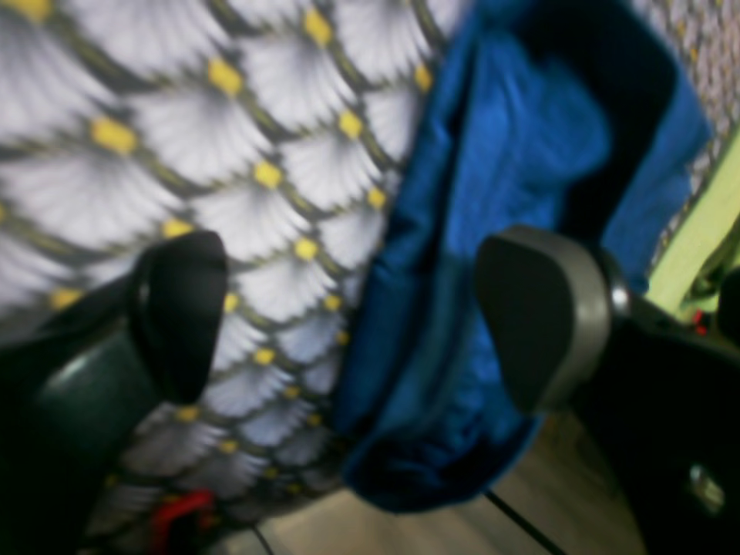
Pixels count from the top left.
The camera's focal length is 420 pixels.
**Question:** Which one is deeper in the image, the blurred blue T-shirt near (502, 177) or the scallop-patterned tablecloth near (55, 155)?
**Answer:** The blurred blue T-shirt

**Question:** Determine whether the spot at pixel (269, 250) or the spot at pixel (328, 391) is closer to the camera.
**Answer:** The spot at pixel (269, 250)

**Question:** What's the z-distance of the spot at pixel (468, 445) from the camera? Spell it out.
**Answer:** Seventeen centimetres

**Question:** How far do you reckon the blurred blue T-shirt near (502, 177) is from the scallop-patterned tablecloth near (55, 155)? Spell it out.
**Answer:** Twelve centimetres

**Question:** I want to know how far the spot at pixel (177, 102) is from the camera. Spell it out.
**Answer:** Nine centimetres

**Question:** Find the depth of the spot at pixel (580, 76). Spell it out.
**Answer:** Fourteen centimetres

